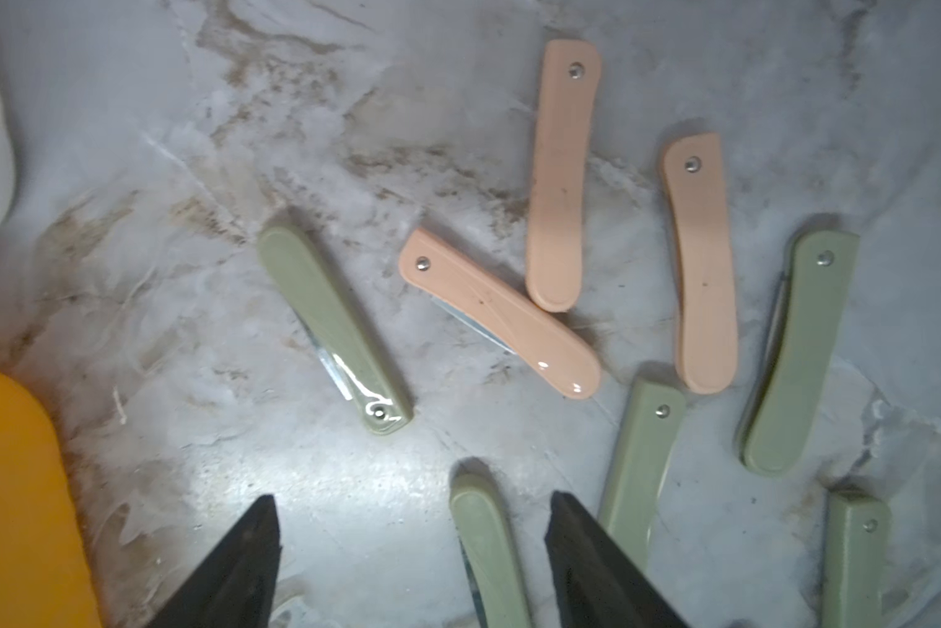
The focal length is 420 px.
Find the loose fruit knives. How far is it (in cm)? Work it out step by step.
Location: (559, 174)
Opposite edges: (531, 173), (583, 178)
Size in the image = √((583 − 531)² + (178 − 173)²) = 52 px
Real size ≈ 2.0 cm
Distance = focal length × real size ÷ size in the image = 420 × 2.0 ÷ 52 = 16.2 cm
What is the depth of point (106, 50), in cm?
17.7
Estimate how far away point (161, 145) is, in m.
0.18
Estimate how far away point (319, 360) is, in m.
0.19
